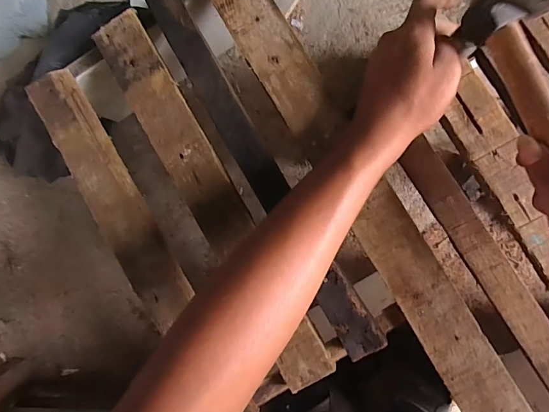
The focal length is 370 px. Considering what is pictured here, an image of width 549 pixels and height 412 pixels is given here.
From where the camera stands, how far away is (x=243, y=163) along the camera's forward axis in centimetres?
32.8

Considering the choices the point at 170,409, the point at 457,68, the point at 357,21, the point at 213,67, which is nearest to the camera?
the point at 170,409

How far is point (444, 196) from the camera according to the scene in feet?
1.089

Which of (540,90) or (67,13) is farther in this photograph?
(67,13)

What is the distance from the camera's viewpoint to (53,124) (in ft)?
1.156

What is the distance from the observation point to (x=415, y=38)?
0.883 feet

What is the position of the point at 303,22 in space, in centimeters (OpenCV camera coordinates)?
(4.1, -25.7, 49.5)

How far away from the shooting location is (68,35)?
1.216 ft

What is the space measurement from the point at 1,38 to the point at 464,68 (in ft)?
2.033

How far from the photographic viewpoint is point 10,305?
21.78 inches

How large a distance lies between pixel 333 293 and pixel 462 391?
140mm

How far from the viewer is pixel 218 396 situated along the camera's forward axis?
19.9 cm

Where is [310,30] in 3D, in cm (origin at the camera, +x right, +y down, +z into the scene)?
(5.0, -24.5, 49.5)

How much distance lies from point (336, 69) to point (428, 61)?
0.811 ft

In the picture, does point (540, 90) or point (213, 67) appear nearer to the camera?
point (540, 90)

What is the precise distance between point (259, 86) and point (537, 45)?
0.245m

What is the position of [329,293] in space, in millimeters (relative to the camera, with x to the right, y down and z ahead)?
(47, 74, 321)

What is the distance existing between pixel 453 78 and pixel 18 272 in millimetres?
626

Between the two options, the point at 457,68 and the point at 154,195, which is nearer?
the point at 457,68

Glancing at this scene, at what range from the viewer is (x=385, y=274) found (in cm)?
33.1

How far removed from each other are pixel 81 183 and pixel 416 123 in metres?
0.304

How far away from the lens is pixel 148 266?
0.345 metres

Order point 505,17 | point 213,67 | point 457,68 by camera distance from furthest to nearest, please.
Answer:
point 213,67 → point 457,68 → point 505,17
